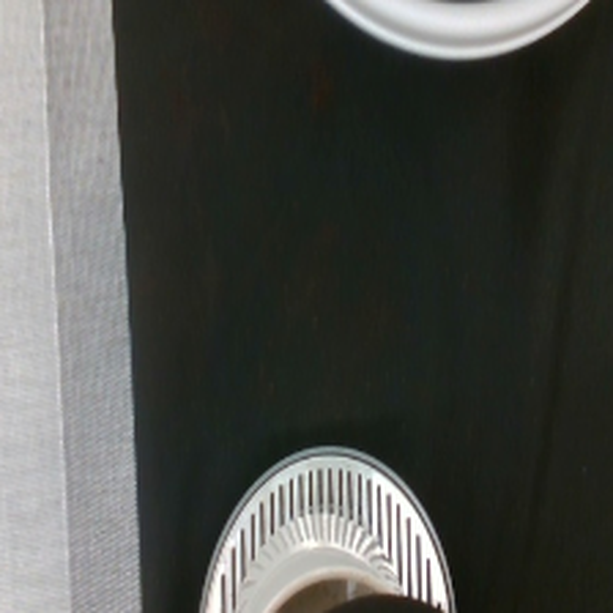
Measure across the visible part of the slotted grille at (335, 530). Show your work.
True size ≈ 12.2 cm
Endpoints: (225, 530), (433, 530)
Size in pixels = 433 - 225 = 208 px
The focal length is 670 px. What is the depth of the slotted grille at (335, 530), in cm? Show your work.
Depth = focal length · true size / size in pixels = 670 · 12.2 / 208 = 39.3 cm
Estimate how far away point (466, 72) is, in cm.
42.9
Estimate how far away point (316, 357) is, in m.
0.418
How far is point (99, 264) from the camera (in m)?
0.410
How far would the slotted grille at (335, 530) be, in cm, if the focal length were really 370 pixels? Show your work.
Depth = focal length · true size / size in pixels = 370 · 12.2 / 208 = 21.7 cm
